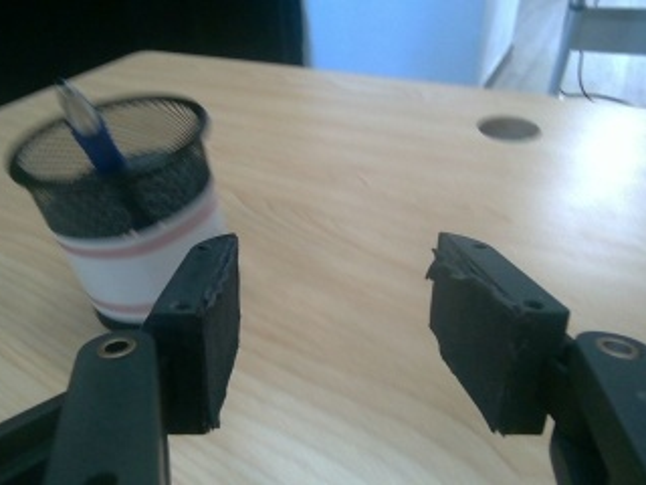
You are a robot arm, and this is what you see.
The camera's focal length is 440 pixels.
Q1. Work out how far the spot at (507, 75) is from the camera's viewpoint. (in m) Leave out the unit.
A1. 2.120

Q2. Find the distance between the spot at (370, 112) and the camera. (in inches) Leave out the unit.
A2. 17.0

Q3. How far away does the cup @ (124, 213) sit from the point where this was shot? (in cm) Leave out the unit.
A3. 18.0

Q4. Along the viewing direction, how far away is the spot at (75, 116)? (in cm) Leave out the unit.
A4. 16.7

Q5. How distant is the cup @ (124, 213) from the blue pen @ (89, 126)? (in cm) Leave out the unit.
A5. 3.7

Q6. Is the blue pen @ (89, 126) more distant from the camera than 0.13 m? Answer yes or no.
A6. yes

